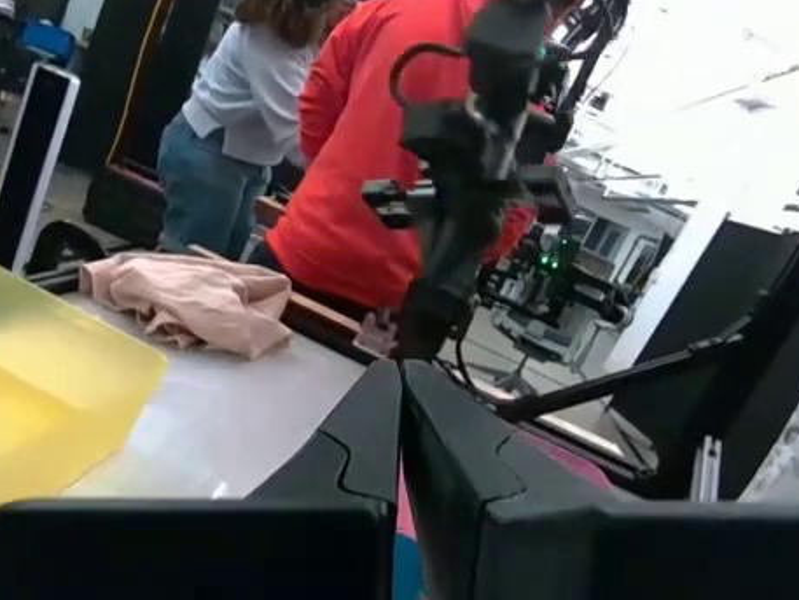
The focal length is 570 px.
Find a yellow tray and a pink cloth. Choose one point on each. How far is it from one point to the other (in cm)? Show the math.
Yellow tray: pixel (46, 383), depth ≈ 41.9 cm
Pink cloth: pixel (201, 301), depth ≈ 58.4 cm
Offset in the image plane ≈ 9.3 cm
Depth offset = 58.4 - 41.9 = 16.5 cm
Straight-line distance = √(offset in the image plane² + depth offset²) = √(9.3² + 16.5²) = 18.9 cm
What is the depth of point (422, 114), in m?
0.435
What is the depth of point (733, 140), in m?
3.990
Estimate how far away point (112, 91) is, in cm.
343.2
